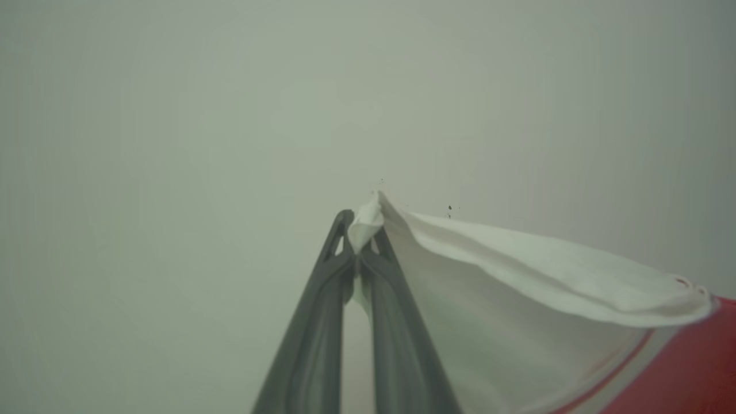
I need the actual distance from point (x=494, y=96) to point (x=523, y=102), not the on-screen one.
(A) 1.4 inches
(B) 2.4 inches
(A) 1.4 inches
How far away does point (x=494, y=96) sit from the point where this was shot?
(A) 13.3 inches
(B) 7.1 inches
(A) 13.3 inches
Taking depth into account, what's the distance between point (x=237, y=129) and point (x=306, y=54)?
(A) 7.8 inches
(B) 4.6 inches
(B) 4.6 inches
